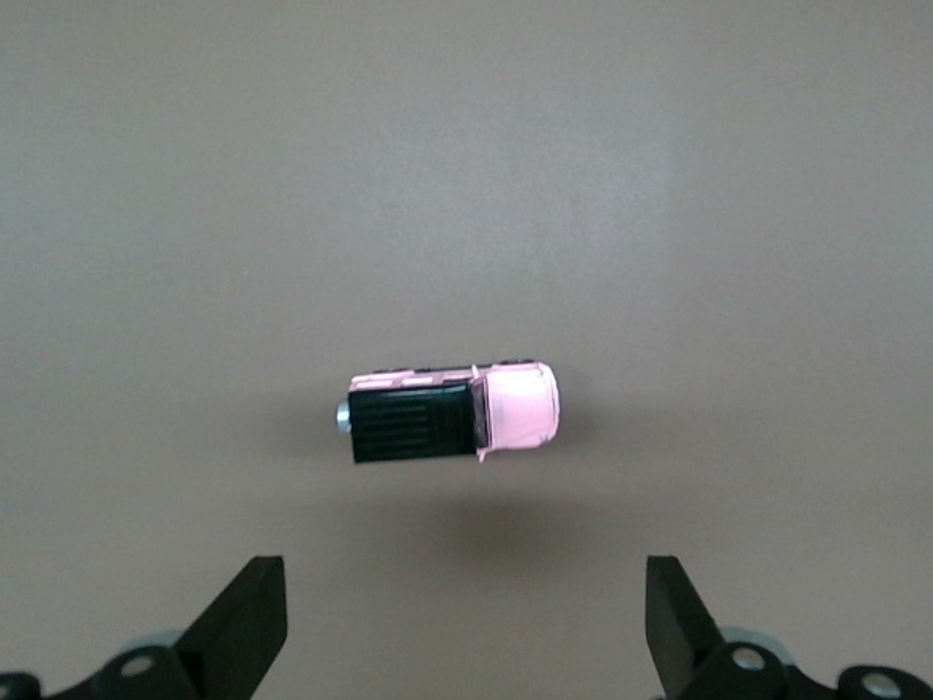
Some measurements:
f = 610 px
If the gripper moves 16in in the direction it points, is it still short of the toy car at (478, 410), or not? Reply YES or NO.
NO
